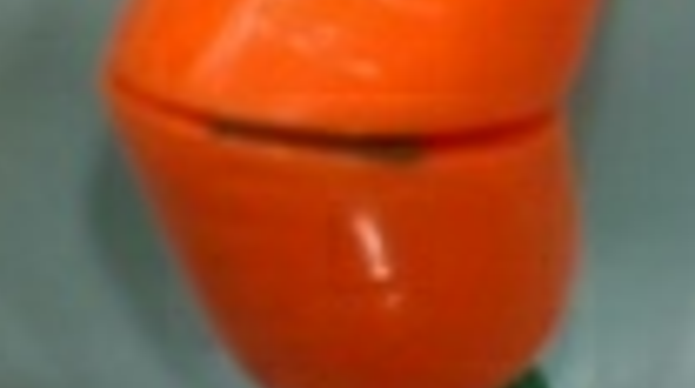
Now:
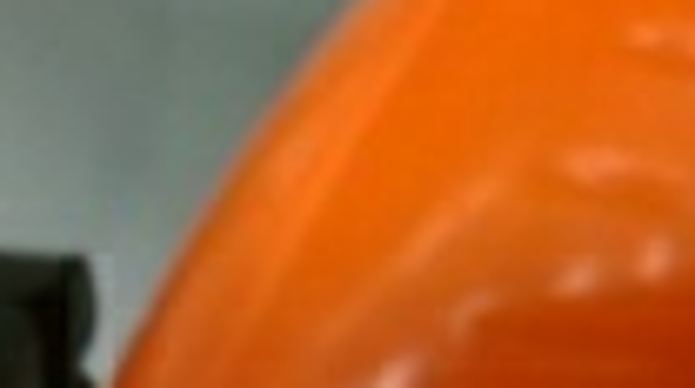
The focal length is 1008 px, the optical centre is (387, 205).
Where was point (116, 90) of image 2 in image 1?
out of view
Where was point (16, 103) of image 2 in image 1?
out of view
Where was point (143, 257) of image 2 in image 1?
out of view
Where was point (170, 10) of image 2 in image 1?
out of view
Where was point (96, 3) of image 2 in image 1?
out of view
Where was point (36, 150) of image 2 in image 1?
out of view
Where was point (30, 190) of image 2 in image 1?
out of view
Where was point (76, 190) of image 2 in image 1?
out of view
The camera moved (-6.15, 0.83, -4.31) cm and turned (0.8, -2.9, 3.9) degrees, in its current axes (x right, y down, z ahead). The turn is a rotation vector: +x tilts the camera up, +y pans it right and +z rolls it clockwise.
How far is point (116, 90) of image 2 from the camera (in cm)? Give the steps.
In image 1: out of view, so can't triangulate
Depth ≈ 15.1 cm
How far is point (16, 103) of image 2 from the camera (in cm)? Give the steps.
In image 1: out of view, so can't triangulate
Depth ≈ 15.2 cm
